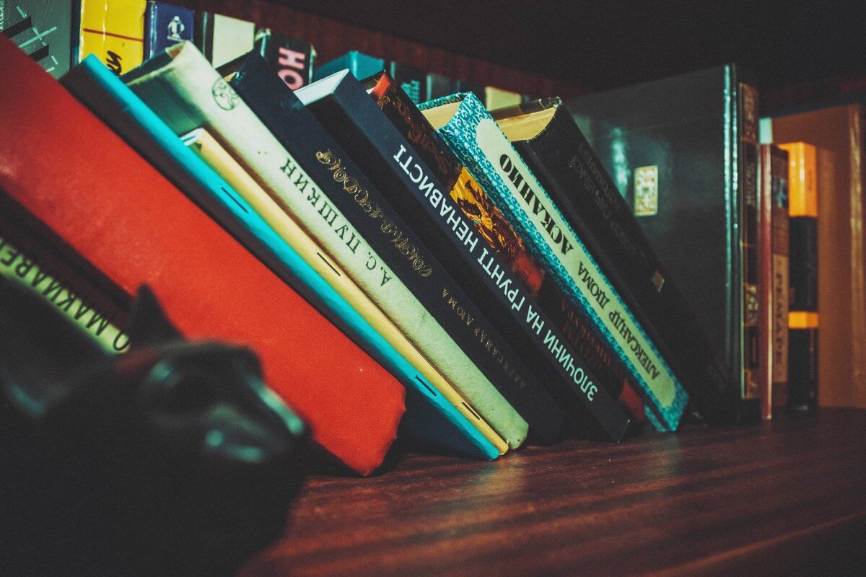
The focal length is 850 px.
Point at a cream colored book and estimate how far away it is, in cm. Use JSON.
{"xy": [311, 208], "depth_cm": 33.4}
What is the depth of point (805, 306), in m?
0.558
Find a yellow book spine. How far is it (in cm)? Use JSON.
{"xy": [329, 272], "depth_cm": 33.7}
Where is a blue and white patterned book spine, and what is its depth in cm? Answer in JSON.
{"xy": [558, 248], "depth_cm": 40.8}
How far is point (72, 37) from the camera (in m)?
0.421
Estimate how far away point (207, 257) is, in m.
0.302
